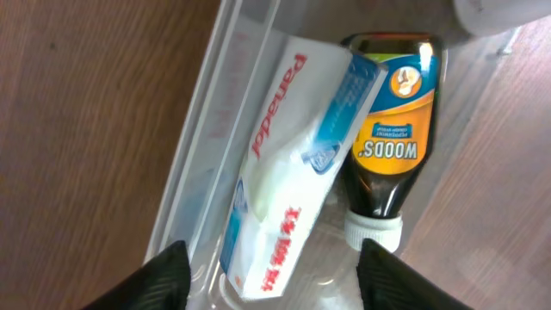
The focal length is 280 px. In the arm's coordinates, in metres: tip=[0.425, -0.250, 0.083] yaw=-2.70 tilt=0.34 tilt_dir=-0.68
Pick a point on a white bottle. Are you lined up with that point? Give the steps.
White bottle: pixel (488, 16)
Spot straight below the gripper: (286, 217)
Offset right in the picture ≈ 0.094 m
Offset up in the picture ≈ 0.095 m
Picture right, in the arm's axes = (cos(yaw), sin(yaw)) = (cos(-2.70), sin(-2.70)) = (-0.904, -0.427)
Picture up, in the arm's axes = (-sin(yaw), cos(yaw)) = (0.427, -0.904)
Move = offset right * picture right + offset up * picture up = 0.094 * (-0.904, -0.427) + 0.095 * (0.427, -0.904) = (-0.044, -0.126) m
Target = tip + move = (0.425, -0.250) + (-0.044, -0.126) = (0.381, -0.376) m
Distance to move = sqrt((-0.044)^2 + (-0.126)^2) = 0.133 m
Lined up (within 0.02 m)? 0.133 >= 0.02, so no
